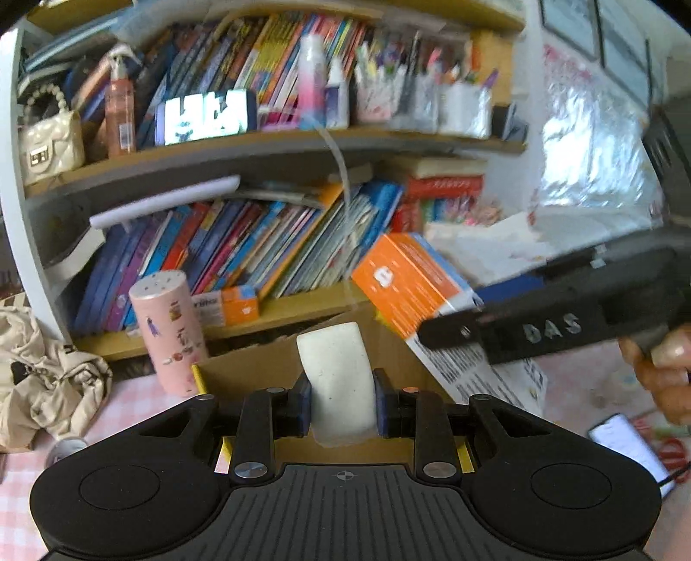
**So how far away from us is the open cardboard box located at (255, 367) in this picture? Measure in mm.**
320 millimetres

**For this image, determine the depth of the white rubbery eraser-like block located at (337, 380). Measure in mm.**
129 millimetres

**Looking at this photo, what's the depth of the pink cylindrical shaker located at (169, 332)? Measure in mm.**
361 millimetres

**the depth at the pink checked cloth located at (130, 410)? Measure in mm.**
373 millimetres

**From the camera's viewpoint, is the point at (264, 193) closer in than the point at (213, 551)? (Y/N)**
N

